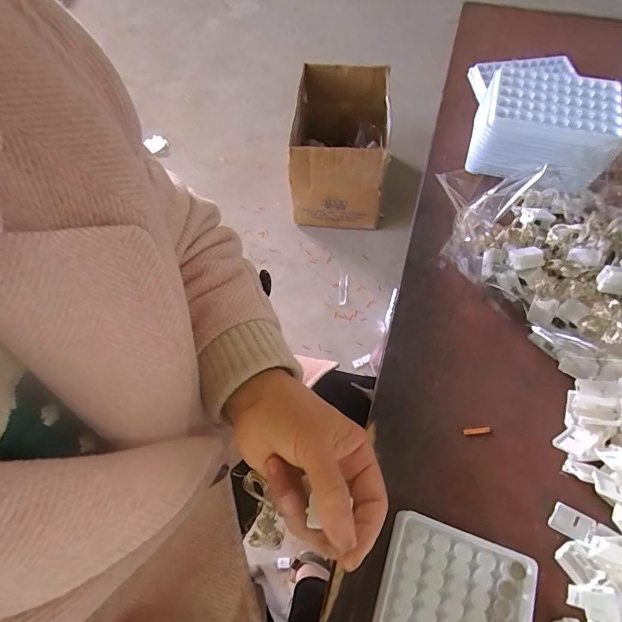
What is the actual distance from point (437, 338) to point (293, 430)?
18.8cm

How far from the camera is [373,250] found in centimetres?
127.8

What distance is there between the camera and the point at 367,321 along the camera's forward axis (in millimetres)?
1175

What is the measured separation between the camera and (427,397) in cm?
35.6

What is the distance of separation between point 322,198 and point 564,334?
937 mm

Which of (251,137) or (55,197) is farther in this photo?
(251,137)

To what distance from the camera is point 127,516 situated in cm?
20.2

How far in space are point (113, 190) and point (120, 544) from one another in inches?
7.34

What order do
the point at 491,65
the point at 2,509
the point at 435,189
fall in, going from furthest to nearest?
1. the point at 491,65
2. the point at 435,189
3. the point at 2,509

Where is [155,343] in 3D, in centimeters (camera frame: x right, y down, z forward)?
(-9.6, 2.0, 24.8)

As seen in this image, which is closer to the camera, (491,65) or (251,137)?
(491,65)

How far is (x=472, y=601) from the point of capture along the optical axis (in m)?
0.274

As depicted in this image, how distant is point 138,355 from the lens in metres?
0.237

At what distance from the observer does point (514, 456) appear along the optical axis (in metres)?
0.331

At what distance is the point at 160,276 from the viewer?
24.6 cm

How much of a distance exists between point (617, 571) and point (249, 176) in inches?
56.92

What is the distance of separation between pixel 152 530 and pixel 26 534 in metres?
0.067

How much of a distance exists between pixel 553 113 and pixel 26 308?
1.599ft

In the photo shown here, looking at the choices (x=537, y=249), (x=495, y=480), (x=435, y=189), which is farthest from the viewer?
(x=435, y=189)

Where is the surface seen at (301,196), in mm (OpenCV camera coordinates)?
(-30, -345, 1205)

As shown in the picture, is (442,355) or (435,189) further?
(435,189)

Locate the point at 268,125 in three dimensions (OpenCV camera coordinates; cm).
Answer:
(-16.0, -70.2, 151.8)

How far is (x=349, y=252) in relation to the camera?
50.65 inches
